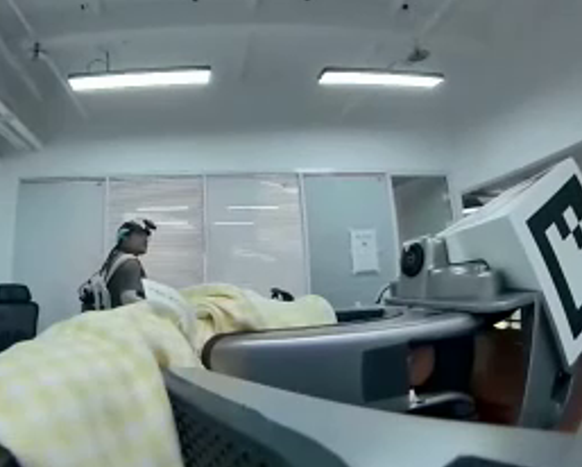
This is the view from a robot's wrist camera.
lens-to-point (306, 130) distance (cm): 390
point (186, 71) depth estimate (cm): 233
distance from camera to point (232, 17) (cm): 267
point (32, 182)–point (66, 282) distance (cm): 117
line length point (186, 71) to point (37, 257) (cm): 235
viewer distance to point (32, 182) (cm): 284
depth to point (118, 57) (cm): 288
